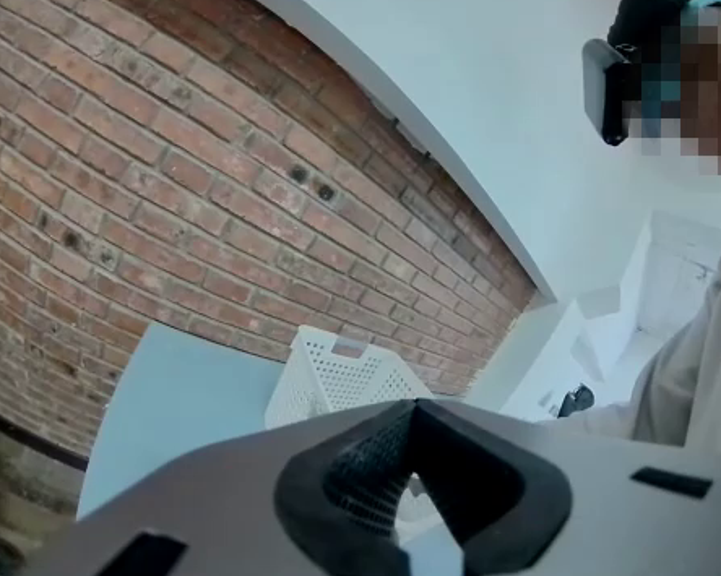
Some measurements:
Operator: dist point (486, 317) to point (533, 133)? Give it in cm. Round it. Reply in plain English.
Robot: They're about 73 centimeters apart.
Operator: From the camera, how far is point (400, 252)? Give it in cm. Round it. Reply in plain English.
Robot: Roughly 67 centimeters from the viewpoint.
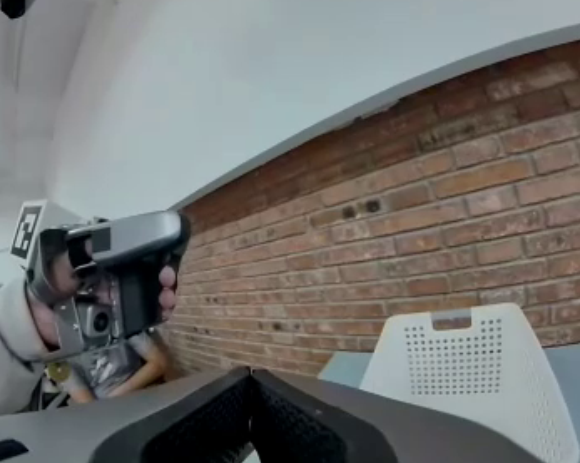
Operator: dist point (87, 238) to point (366, 428)? Give it in cm. Round it. Reply in plain English.
Robot: They're about 23 centimeters apart.
Operator: From the camera, how far is point (87, 238)? Give it in cm. Round it. Reply in plain English.
Robot: Roughly 17 centimeters from the viewpoint.
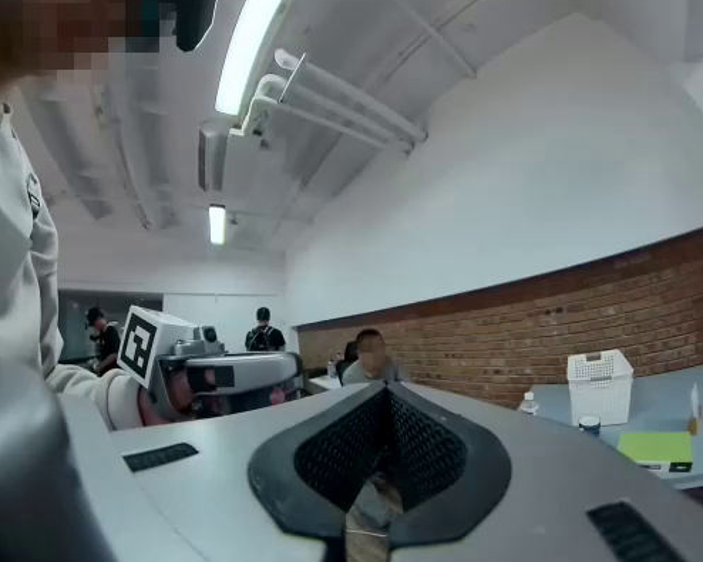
Operator: dist point (353, 195) to point (413, 104)? Give it in cm. Round it. Reply in plain English.
Robot: They're about 122 centimeters apart.
Operator: From the camera, how far is point (404, 97)? Give it in cm. Round it. Reply in plain English.
Robot: Roughly 151 centimeters from the viewpoint.
